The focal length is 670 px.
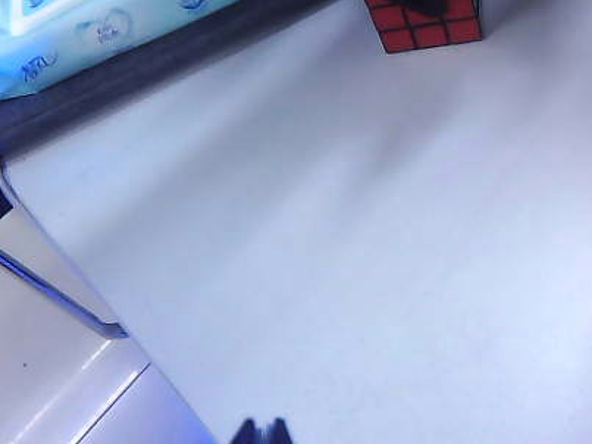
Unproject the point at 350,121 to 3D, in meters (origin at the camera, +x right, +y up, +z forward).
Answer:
(0.031, 0.058, 0.383)

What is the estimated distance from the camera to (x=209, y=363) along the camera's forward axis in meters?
0.347

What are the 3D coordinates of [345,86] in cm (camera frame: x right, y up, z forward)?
(3.0, 8.2, 39.6)

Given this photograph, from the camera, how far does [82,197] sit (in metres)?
0.431

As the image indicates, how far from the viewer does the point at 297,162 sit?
0.383 m

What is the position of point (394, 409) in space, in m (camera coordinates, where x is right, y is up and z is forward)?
(0.044, -0.083, 0.303)

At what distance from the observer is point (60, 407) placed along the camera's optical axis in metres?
1.382

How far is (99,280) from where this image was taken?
39.6 centimetres

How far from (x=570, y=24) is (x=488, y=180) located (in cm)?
10.6

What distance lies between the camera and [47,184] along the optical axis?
0.448m

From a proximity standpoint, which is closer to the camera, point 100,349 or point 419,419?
point 419,419

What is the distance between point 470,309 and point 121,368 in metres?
1.171

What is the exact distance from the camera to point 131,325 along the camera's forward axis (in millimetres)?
374

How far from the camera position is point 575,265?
301 millimetres

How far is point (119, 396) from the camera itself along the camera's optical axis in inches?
53.09

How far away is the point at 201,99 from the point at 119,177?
0.236 ft

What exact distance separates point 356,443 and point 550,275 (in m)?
0.115

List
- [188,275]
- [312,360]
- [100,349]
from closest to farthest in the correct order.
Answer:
[312,360] → [188,275] → [100,349]

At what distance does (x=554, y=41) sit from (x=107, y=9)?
0.867 feet

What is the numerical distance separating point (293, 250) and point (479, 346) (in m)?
0.109

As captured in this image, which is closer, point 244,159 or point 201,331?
point 201,331

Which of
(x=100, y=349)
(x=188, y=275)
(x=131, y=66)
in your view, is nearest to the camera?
(x=188, y=275)

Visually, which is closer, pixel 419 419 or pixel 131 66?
pixel 419 419
